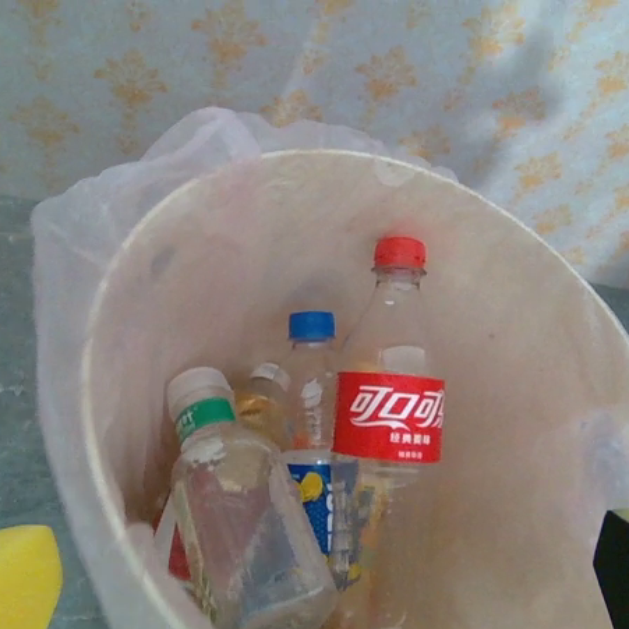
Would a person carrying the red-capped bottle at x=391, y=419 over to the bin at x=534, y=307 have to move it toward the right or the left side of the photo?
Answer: Right.
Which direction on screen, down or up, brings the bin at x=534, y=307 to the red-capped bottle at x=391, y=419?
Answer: Down.
